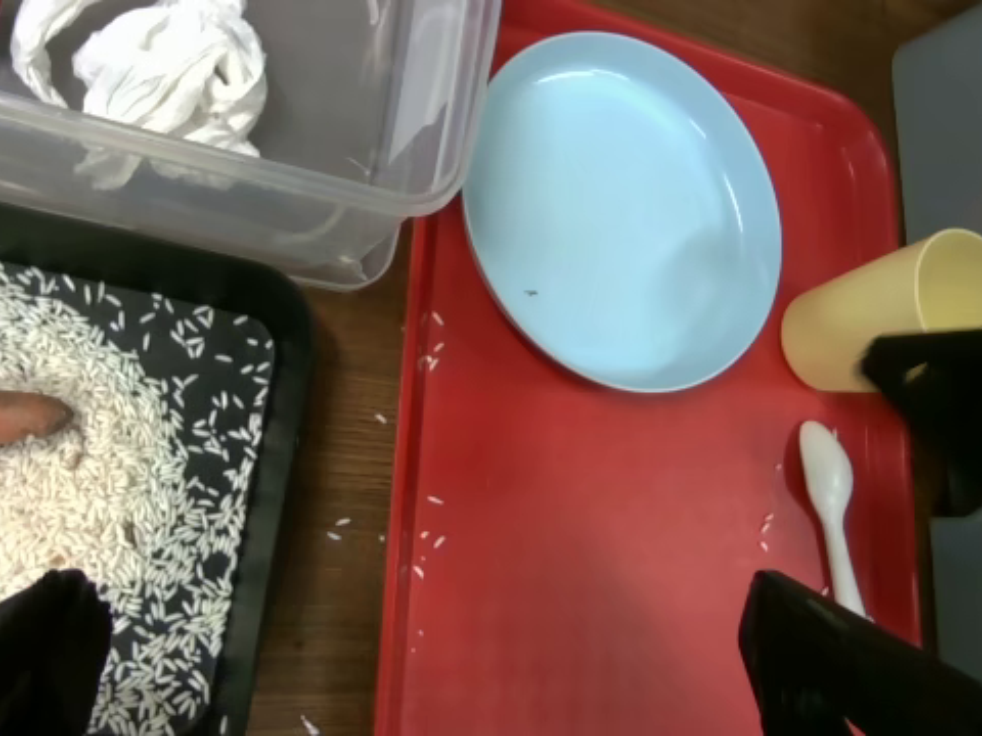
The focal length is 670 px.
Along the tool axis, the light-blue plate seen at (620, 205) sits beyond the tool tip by 27.6 cm.
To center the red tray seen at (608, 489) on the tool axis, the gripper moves 8.9 cm to the right and 12.0 cm down.
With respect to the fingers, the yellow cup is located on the right.
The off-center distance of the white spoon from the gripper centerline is 21.9 cm to the right.
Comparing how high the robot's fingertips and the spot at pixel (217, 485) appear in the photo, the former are lower.
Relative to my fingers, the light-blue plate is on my right.
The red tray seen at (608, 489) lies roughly 24.2 cm from the fingertips.
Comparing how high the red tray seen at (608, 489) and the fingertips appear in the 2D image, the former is higher.
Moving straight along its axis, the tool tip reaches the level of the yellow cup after 23.6 cm.
